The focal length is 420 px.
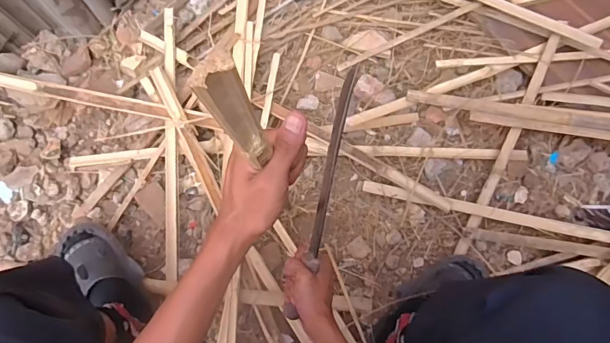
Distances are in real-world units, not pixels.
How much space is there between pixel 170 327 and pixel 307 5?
2.810 feet

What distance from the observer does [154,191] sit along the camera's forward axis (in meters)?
0.927

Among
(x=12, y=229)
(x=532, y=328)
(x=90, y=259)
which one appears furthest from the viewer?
(x=12, y=229)

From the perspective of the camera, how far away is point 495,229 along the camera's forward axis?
924 millimetres

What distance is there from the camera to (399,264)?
91.1cm

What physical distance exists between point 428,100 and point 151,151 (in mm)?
627

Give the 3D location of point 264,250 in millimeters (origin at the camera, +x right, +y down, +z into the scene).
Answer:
(-90, 174, 922)

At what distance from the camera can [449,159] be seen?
3.144 feet

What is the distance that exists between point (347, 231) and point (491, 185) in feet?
1.082

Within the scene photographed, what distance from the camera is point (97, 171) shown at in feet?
3.084

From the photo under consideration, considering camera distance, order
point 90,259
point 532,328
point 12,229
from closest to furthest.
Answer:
point 532,328 → point 90,259 → point 12,229

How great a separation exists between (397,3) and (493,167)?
463 millimetres

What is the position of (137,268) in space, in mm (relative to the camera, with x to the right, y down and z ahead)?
(-336, 194, 835)

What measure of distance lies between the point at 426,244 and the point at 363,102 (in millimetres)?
353

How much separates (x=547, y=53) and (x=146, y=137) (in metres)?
0.916

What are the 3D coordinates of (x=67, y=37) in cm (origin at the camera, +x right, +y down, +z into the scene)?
(-58.0, -32.8, 101.8)

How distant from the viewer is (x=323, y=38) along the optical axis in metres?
1.010

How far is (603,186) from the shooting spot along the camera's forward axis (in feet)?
3.053

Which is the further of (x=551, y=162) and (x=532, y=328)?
(x=551, y=162)

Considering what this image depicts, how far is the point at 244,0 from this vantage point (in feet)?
3.318

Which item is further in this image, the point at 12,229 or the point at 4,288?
the point at 12,229

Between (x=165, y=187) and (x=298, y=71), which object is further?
(x=298, y=71)

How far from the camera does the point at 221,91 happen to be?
20.0cm
